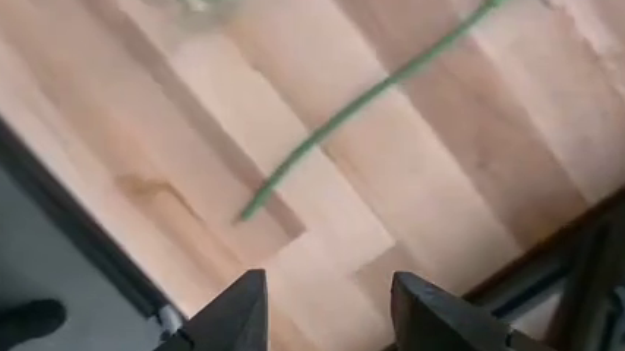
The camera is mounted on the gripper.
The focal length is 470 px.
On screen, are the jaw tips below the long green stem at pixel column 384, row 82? Yes.
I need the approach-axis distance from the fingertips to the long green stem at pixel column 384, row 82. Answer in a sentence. Measured along the approach axis, the fingertips are short of the long green stem at pixel column 384, row 82 by 6.4 in.
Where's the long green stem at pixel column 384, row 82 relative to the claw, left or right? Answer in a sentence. To bring the tool in line with the long green stem at pixel column 384, row 82, nudge it right.
